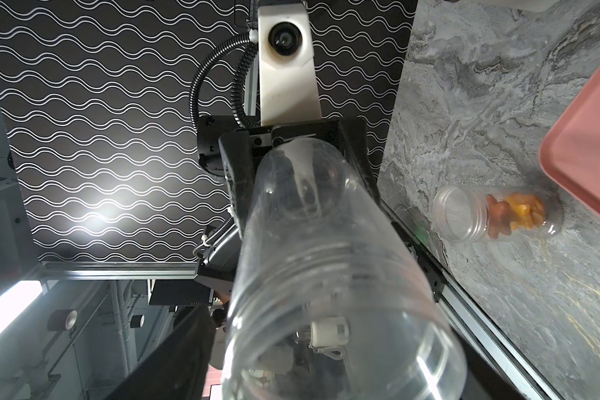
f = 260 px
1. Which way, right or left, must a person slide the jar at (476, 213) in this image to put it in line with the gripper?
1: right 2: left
2
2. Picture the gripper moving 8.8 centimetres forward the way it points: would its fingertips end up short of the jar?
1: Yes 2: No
1
